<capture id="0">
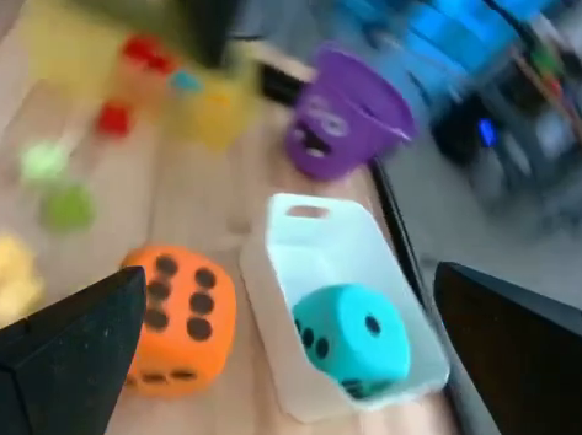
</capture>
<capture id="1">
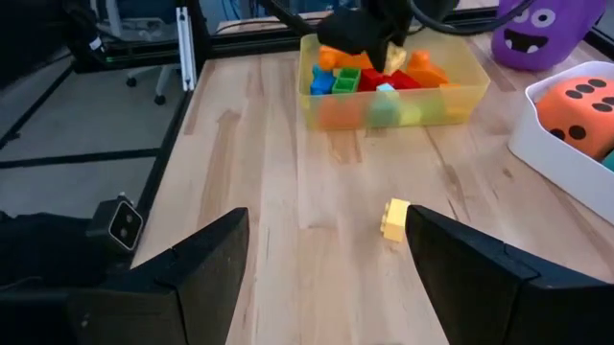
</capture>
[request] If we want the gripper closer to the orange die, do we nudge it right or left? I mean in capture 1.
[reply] right
